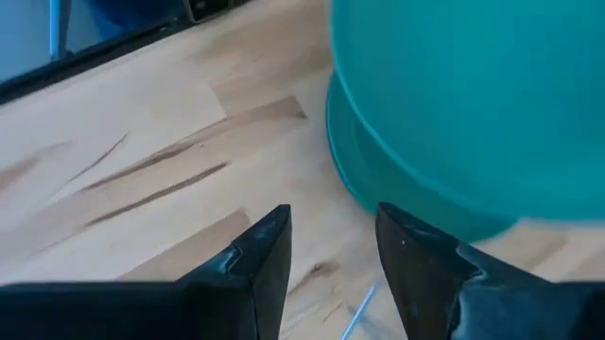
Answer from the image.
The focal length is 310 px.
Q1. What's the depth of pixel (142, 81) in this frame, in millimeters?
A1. Approx. 301 mm.

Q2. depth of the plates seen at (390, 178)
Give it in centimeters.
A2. Approx. 32.6 cm.

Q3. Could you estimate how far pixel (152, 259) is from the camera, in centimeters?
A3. Approx. 29.0 cm.

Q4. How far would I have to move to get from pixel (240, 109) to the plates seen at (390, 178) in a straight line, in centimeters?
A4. Approx. 17.2 cm.

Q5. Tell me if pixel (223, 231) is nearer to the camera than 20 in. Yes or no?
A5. Yes.

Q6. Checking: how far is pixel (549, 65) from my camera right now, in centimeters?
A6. Approx. 21.1 cm.

